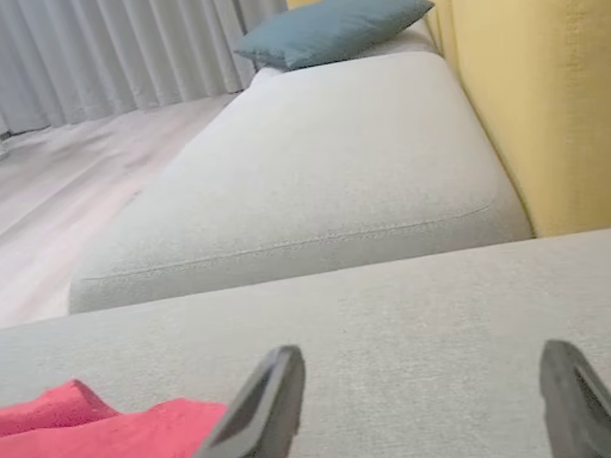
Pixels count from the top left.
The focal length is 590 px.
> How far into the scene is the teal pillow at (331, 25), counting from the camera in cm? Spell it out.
One hundred seventy-two centimetres.
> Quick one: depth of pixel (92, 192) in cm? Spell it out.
Two hundred forty-four centimetres.
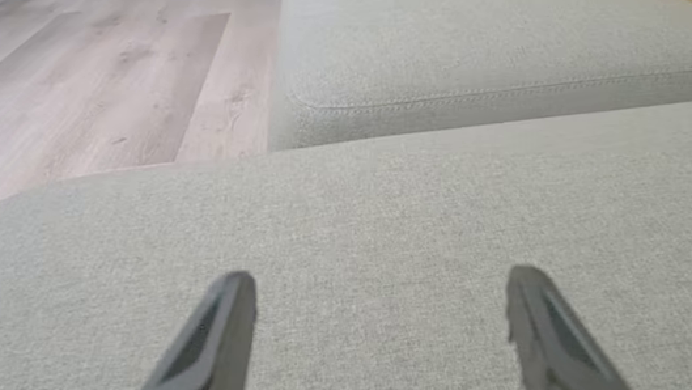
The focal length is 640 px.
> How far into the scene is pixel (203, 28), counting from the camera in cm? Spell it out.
Two hundred twenty-seven centimetres.
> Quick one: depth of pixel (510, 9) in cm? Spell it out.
Seventy-six centimetres.
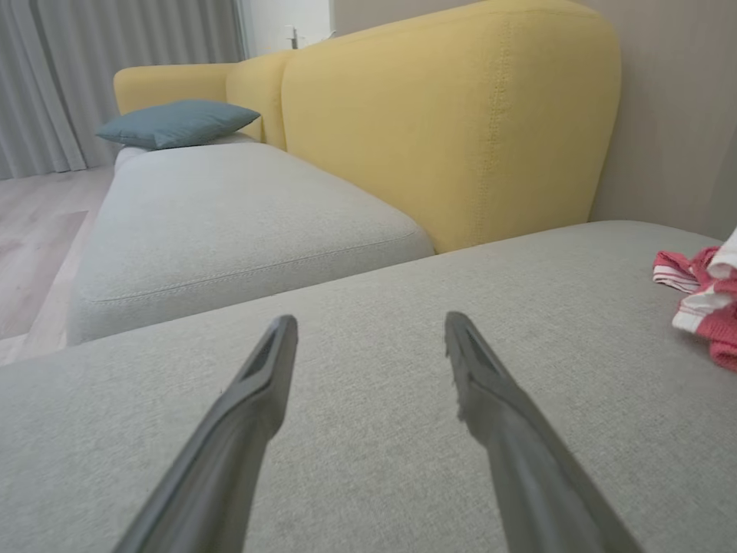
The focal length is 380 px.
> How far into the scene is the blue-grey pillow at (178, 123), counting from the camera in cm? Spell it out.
One hundred forty-one centimetres.
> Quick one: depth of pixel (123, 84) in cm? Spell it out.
Two hundred twenty-three centimetres.
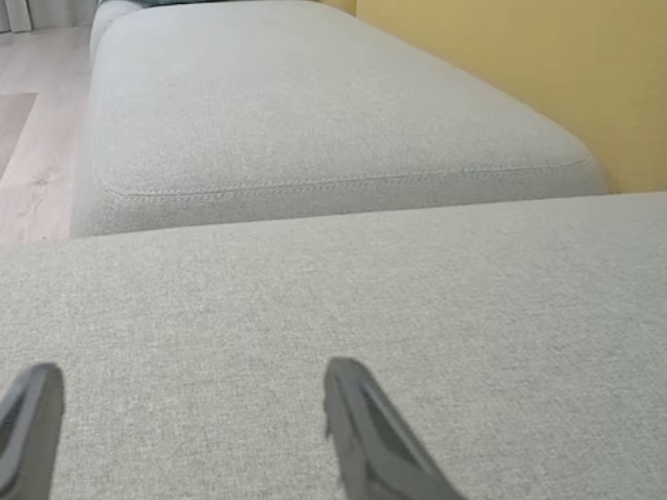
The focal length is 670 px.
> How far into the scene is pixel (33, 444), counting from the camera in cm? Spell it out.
Eight centimetres.
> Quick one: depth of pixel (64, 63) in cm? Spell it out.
Two hundred sixty-nine centimetres.
